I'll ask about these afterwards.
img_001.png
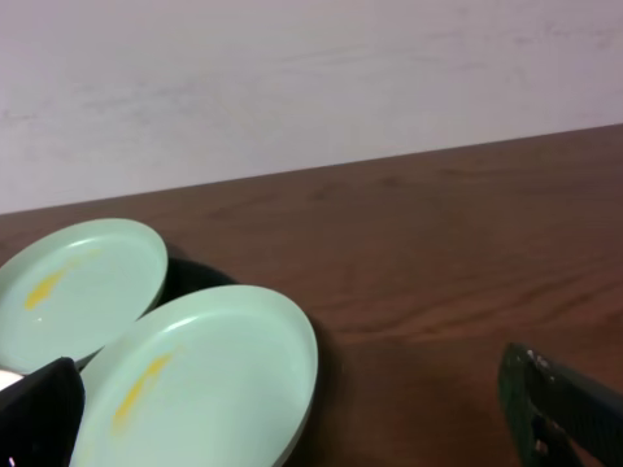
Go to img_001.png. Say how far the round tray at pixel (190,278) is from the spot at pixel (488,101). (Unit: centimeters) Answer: 43.3 cm
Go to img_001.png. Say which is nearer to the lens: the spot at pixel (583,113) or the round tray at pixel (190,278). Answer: The round tray at pixel (190,278)
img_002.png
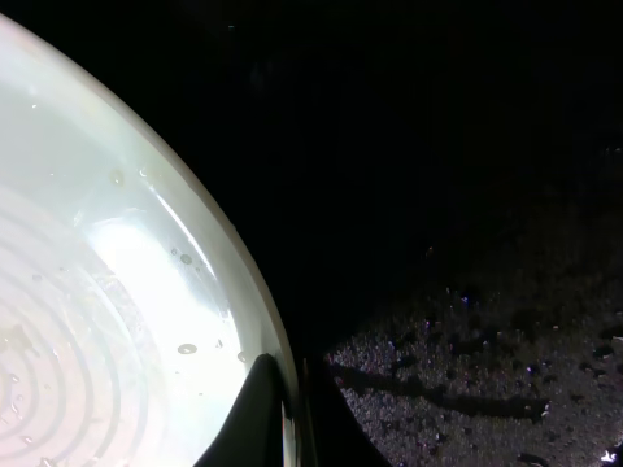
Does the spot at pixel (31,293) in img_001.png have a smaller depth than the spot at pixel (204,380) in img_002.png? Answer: Nope
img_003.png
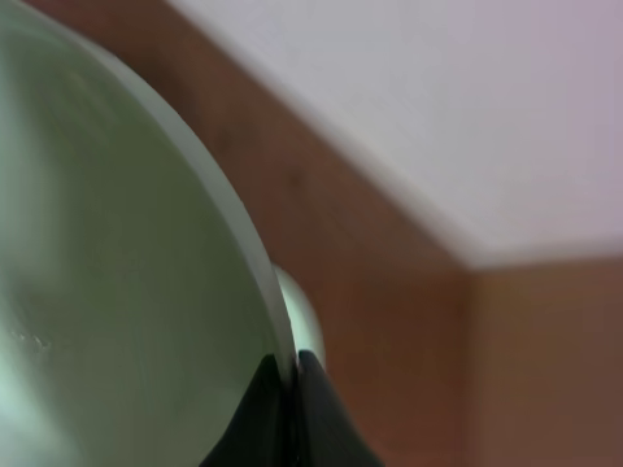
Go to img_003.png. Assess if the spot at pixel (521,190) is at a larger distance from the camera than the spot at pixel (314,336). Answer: Yep
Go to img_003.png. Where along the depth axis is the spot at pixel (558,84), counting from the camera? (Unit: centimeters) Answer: 38.9 cm
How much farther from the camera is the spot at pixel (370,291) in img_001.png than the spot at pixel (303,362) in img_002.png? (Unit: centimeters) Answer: 27.1 cm
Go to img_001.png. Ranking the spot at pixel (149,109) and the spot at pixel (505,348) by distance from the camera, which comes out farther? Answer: The spot at pixel (149,109)
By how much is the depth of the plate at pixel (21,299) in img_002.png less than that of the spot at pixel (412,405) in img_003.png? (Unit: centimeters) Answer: 43.6 cm
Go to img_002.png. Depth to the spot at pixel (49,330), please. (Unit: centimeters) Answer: 9.9 cm
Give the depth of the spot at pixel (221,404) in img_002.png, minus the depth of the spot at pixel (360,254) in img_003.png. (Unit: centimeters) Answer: -39.6 cm
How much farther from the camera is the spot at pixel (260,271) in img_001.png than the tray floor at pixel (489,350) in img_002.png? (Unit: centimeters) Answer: 30.9 cm
